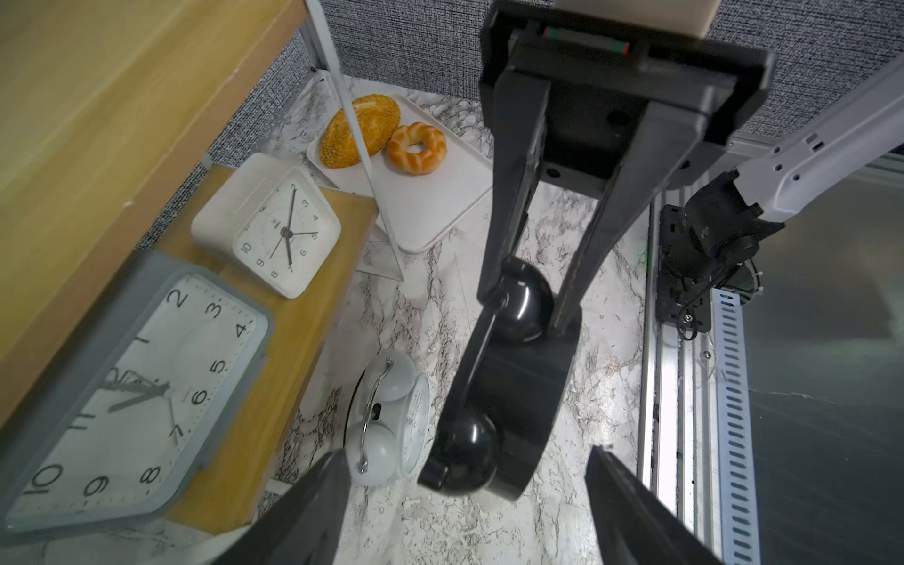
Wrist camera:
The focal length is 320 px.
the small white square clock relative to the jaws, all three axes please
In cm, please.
left by 14.8, up by 2.1, forward by 17.3
